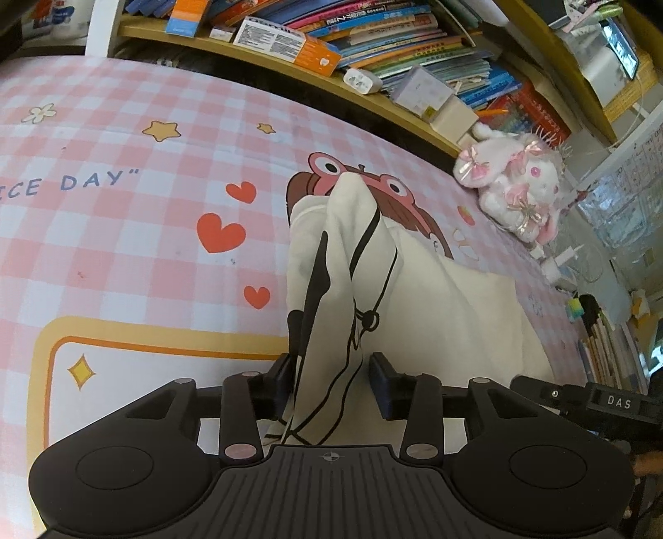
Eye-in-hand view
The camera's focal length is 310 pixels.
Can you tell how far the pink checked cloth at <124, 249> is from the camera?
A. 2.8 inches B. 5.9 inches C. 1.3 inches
B.

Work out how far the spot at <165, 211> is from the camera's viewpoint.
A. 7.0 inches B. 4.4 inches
A.

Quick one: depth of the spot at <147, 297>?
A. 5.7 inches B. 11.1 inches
A.

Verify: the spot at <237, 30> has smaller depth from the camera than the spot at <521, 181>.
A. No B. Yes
B.

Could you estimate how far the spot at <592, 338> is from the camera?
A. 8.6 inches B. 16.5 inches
B.

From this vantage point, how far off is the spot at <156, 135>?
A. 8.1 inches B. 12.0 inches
A.

